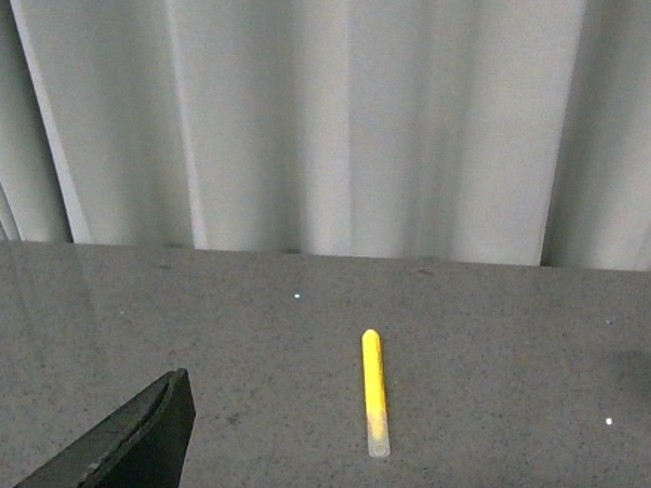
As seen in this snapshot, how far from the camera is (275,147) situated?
0.636m

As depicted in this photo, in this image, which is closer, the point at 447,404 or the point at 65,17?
the point at 447,404

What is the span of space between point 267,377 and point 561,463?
23.9 centimetres

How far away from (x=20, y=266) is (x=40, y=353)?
16.9cm

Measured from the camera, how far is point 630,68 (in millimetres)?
553

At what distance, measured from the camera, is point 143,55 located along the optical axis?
0.608 m

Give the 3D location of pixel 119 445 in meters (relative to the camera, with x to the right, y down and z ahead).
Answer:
(-0.027, 0.027, 0.079)

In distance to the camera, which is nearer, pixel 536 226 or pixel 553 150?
pixel 553 150

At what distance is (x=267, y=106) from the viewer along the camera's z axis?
2.009ft

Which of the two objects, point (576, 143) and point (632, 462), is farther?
point (576, 143)

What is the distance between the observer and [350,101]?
1.841 feet

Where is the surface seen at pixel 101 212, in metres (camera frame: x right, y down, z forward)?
(-0.244, -0.033, 0.670)

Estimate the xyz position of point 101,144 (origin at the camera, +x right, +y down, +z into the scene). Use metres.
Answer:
(-0.230, -0.102, 0.634)

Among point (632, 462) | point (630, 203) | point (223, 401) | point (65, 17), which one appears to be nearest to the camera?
point (632, 462)

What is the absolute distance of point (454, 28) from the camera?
56.4 cm

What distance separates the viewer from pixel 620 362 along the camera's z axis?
19.74 inches

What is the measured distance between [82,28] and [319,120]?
23.2cm

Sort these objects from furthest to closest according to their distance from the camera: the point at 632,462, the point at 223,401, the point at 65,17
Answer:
1. the point at 65,17
2. the point at 223,401
3. the point at 632,462

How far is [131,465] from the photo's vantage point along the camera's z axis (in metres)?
0.079

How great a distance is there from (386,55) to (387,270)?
221mm

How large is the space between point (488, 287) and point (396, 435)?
234 mm

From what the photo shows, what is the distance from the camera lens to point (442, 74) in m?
0.588

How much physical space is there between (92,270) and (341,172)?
0.284 metres
